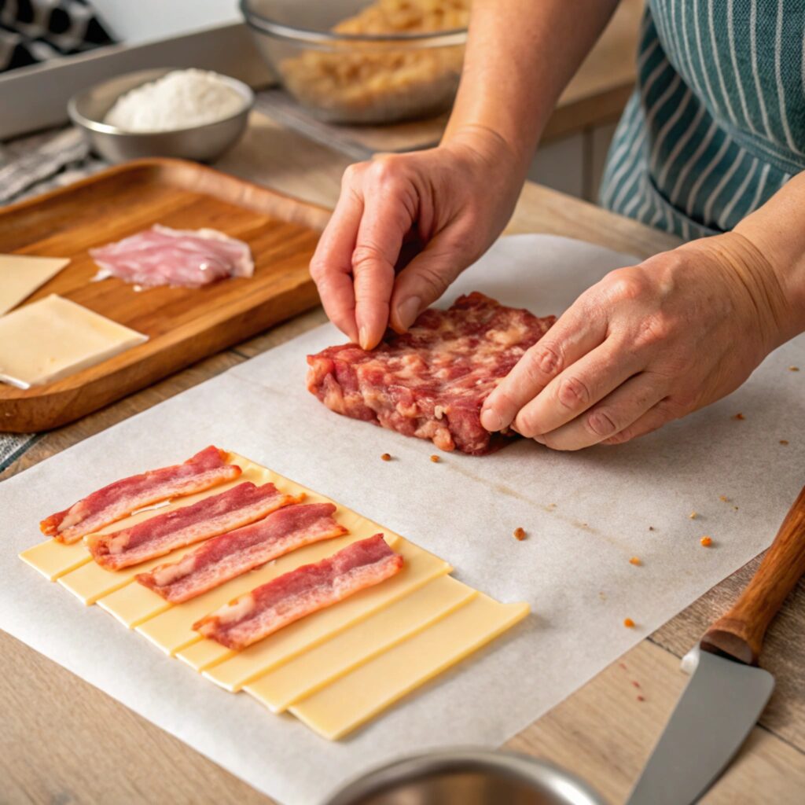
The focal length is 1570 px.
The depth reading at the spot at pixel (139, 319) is 0.791 metres.
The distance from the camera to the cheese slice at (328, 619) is 0.610 metres.
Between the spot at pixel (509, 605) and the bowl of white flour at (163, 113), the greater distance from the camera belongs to the bowl of white flour at (163, 113).
